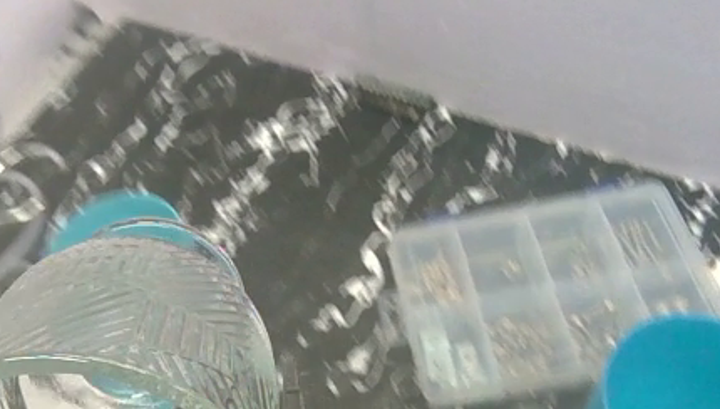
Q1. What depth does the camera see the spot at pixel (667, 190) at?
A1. about 550mm

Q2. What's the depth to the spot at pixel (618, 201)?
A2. about 547mm

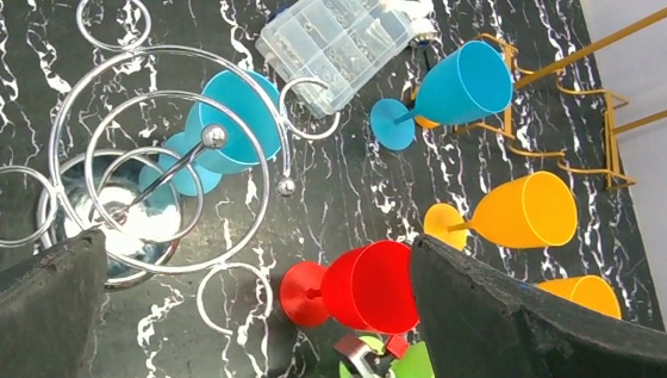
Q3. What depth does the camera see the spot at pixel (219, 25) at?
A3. about 624mm

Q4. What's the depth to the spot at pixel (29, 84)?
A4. about 494mm

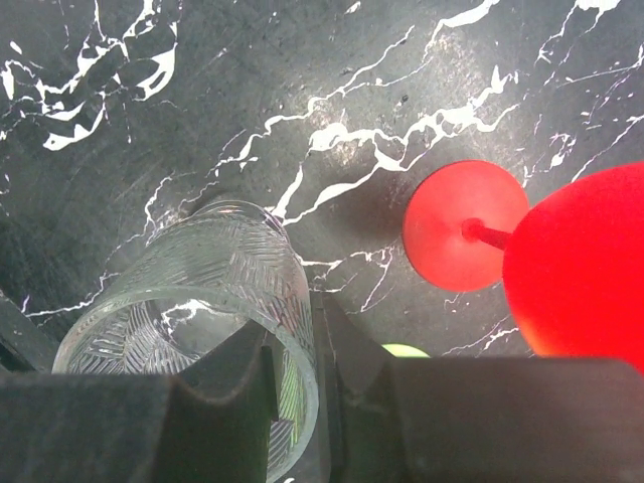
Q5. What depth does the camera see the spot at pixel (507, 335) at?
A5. about 270mm

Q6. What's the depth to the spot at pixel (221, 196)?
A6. about 226mm

